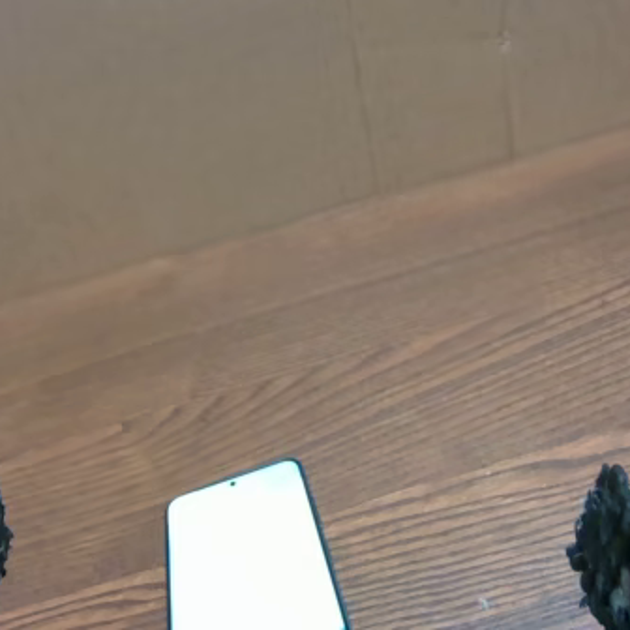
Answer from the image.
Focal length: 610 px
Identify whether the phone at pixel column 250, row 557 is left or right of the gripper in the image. Left
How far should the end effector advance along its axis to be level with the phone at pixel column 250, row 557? 127 mm
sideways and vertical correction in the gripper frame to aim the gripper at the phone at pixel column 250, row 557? Left 24 mm, down 161 mm
